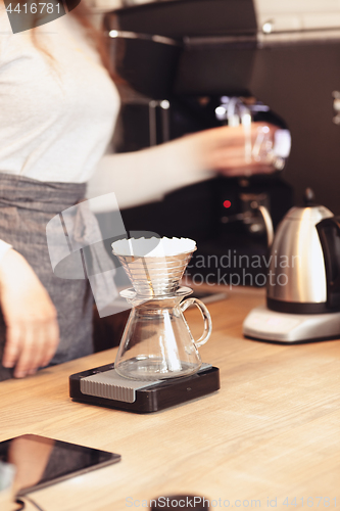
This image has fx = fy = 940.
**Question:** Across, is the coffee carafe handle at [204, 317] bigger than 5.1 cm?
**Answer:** no

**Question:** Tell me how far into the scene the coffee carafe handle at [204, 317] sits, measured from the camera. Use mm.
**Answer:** About 1202 mm.

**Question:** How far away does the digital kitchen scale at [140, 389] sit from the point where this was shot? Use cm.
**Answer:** The digital kitchen scale at [140, 389] sits about 115 cm away.

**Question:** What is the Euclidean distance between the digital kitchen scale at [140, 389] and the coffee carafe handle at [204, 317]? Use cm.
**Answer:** 13 cm

